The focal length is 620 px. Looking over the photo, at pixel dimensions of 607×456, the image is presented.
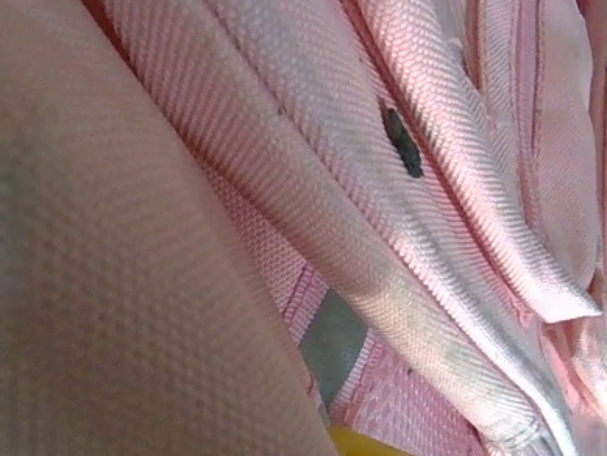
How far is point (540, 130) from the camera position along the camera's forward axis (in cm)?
18.0

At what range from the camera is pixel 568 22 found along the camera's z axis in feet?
0.650

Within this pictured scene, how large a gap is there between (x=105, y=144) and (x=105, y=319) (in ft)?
0.063

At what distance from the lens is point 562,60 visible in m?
0.191

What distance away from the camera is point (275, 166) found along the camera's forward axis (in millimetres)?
95

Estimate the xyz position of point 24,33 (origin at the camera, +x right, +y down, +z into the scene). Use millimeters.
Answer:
(-30, -21, 65)

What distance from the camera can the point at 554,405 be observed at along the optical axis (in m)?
0.151

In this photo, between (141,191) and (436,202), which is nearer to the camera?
(141,191)

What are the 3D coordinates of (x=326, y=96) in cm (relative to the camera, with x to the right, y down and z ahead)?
(0.4, -2.1, 9.8)

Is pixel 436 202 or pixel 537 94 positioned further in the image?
pixel 537 94

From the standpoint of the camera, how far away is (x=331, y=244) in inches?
4.16

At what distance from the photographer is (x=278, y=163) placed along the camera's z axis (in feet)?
0.312

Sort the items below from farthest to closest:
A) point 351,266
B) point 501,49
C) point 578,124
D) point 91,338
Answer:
point 578,124, point 501,49, point 351,266, point 91,338

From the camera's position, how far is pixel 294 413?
0.216ft

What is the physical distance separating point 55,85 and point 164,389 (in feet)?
0.110

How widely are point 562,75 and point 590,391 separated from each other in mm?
100

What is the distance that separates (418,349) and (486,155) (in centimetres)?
4.3

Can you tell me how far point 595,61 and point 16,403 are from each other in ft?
0.722

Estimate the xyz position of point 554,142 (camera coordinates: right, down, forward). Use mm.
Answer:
(74, -25, 183)

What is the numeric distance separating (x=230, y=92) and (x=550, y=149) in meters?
0.124

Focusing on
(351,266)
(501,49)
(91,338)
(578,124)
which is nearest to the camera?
(91,338)

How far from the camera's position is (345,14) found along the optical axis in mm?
114
